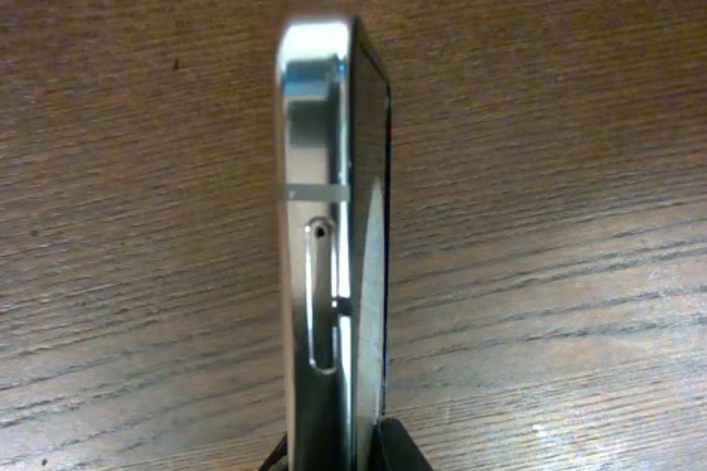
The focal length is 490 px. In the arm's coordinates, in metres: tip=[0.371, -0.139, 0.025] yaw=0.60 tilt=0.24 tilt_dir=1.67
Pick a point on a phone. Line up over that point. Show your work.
Phone: pixel (332, 103)
Where the gripper would land: (353, 441)
Offset right in the picture ≈ -0.006 m
Offset up in the picture ≈ 0.061 m
Picture right, in the arm's axes = (cos(yaw), sin(yaw)) = (cos(0.60), sin(0.60)) = (0.825, 0.565)
Picture up, in the arm's axes = (-sin(yaw), cos(yaw)) = (-0.565, 0.825)
Move = offset right · picture right + offset up · picture up = -0.006 · (0.825, 0.565) + 0.061 · (-0.565, 0.825) = (-0.039, 0.047) m
Target = tip + move = (0.371, -0.139) + (-0.039, 0.047) = (0.332, -0.092) m
Length of the move = √((-0.039)² + 0.047²) = 0.061 m
Already lined up (within 0.02 m)? 0.061 ≥ 0.02, so no
